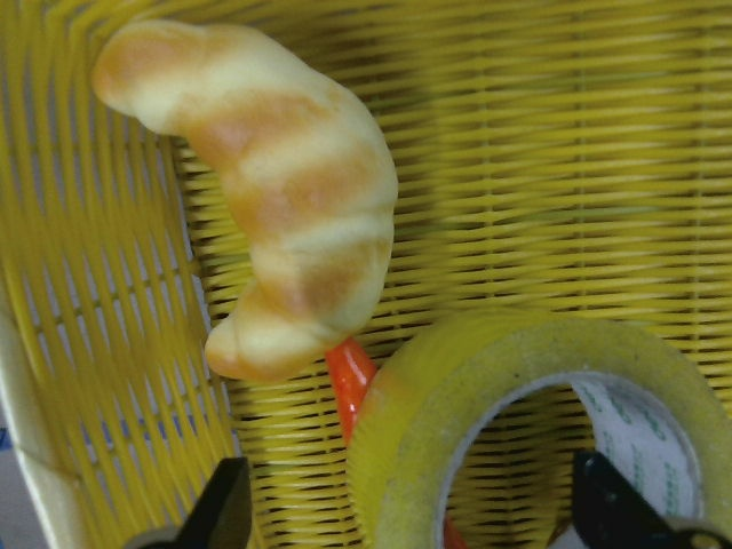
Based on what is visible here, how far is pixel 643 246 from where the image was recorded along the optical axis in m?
0.181

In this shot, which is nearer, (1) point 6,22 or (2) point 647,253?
(1) point 6,22

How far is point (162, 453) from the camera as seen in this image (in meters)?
0.175

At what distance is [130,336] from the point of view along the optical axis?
165 millimetres

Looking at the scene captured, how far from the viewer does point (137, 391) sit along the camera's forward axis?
0.548ft

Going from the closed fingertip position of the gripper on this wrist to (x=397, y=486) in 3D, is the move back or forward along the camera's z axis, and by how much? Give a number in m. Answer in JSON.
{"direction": "back", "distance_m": 0.028}

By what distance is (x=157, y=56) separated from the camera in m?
0.139

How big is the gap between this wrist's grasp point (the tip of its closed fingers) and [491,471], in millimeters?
60

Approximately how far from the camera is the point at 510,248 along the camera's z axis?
183 millimetres

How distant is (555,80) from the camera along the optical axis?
6.57 inches

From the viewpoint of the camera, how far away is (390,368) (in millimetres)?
172

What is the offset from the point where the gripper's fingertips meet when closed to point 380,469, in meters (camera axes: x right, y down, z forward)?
(-0.009, -0.007, -0.020)

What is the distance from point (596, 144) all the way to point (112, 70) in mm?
147

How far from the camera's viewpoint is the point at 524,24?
0.164 m

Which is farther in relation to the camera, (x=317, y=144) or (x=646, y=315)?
(x=646, y=315)

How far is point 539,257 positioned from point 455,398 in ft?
0.235

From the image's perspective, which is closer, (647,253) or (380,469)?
(380,469)

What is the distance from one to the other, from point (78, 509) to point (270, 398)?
0.234ft

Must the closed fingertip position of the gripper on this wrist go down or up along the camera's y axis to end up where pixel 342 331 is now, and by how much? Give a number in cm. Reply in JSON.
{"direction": "up", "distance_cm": 4.1}

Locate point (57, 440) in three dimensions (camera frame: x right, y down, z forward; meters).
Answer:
(-0.085, 0.045, 0.145)

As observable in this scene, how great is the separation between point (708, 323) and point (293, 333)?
0.483 feet

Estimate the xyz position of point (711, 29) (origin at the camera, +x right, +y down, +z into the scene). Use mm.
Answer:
(106, -76, 162)

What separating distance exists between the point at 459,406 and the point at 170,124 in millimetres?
108

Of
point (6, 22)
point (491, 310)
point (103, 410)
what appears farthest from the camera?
point (491, 310)

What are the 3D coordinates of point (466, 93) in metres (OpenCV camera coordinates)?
(0.031, -0.058, 0.169)

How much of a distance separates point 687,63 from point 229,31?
0.138 m

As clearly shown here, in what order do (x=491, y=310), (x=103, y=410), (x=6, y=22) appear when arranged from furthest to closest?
(x=491, y=310)
(x=103, y=410)
(x=6, y=22)
